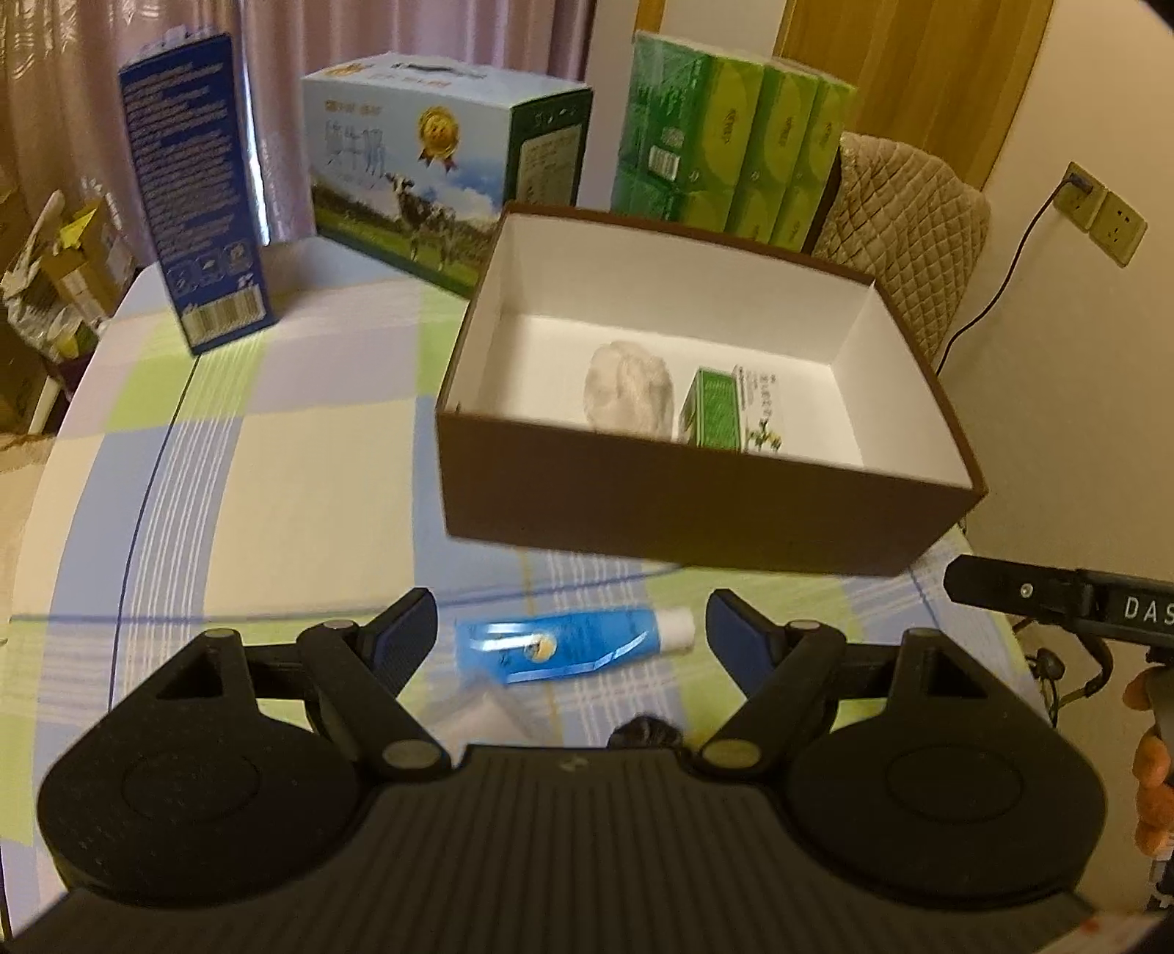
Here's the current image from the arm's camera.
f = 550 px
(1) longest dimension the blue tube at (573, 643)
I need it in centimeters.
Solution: ~14.0 cm
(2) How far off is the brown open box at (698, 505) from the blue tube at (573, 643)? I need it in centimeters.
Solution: ~10.7 cm
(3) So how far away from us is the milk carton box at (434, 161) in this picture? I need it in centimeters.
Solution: ~40.9 cm
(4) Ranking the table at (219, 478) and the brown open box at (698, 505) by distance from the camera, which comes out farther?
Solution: the table
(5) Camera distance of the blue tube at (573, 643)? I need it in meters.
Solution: ~0.308 m
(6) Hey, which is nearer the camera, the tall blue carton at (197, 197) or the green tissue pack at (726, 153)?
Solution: the tall blue carton
